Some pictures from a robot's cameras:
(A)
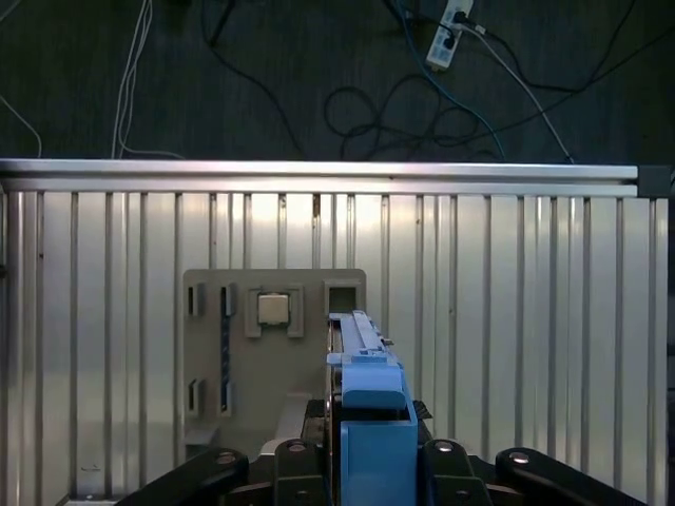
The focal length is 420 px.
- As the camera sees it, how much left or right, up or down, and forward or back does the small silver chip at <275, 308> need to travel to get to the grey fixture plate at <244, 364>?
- 3.8 cm to the left, 6.5 cm down, 1.1 cm forward.
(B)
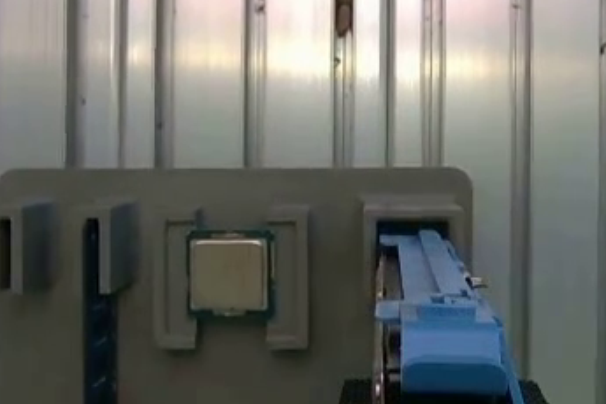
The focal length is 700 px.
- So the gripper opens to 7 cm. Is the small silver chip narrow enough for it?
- Yes.
